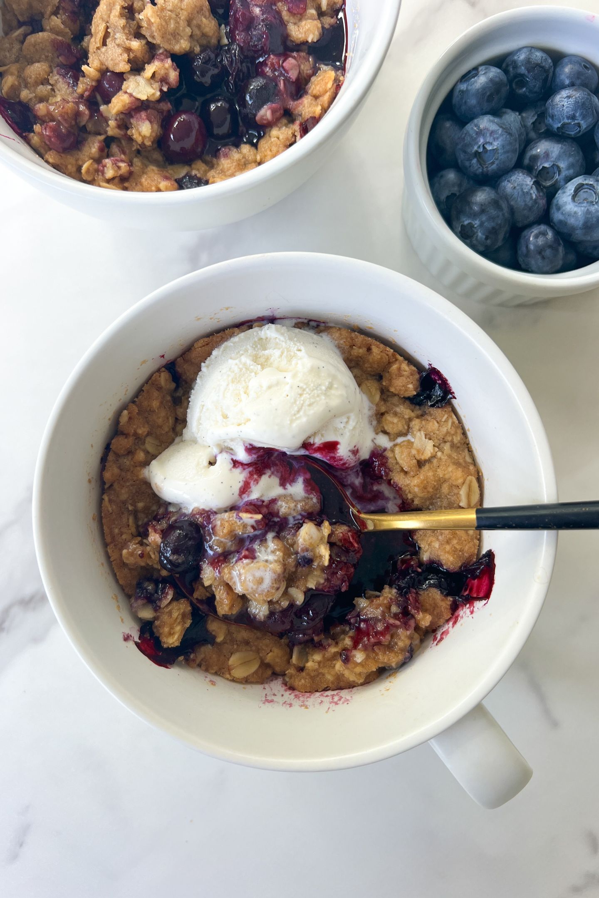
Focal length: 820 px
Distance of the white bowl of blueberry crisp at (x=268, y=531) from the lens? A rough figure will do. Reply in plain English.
Roughly 184 millimetres.

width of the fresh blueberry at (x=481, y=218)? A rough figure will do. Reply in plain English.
roughly 15 millimetres

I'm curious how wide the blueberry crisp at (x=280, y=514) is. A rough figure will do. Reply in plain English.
I'd estimate 90 millimetres.

